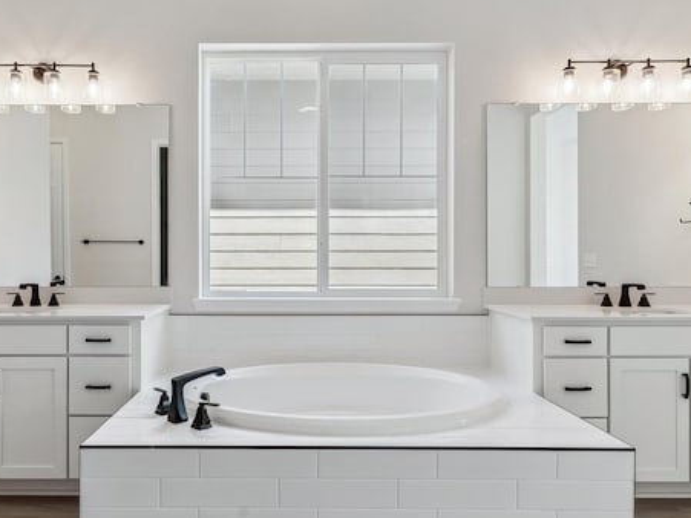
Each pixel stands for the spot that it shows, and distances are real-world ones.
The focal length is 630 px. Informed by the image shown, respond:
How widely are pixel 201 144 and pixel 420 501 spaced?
7.11 ft

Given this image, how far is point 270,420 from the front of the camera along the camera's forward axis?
1.98 metres

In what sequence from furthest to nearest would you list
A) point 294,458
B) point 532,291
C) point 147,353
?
point 532,291 → point 147,353 → point 294,458

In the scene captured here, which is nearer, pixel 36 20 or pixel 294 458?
pixel 294 458

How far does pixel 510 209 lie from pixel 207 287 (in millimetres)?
1616

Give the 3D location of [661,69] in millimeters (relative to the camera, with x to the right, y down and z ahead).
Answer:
(1600, -959, 3311)

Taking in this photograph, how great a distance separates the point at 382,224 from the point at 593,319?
116 centimetres

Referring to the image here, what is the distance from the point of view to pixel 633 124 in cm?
330

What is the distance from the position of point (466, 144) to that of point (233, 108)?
1.22 metres

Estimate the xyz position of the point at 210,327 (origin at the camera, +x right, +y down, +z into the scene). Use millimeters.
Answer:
(-683, 345, 3163)

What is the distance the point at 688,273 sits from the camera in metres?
3.31

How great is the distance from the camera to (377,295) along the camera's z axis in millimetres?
3320

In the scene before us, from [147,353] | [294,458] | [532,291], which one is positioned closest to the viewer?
[294,458]

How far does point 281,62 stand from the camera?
3.33 meters

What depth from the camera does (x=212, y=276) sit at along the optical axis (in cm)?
330

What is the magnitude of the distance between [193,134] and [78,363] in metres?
1.28

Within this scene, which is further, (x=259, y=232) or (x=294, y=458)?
(x=259, y=232)

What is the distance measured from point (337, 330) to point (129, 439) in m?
1.45

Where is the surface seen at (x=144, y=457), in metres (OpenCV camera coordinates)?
(-0.59, 0.58, 1.82)

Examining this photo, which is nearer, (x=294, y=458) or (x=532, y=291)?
(x=294, y=458)

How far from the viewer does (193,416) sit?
2139 mm

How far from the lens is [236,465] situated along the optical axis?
1822 millimetres

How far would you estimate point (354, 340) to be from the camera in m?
3.18
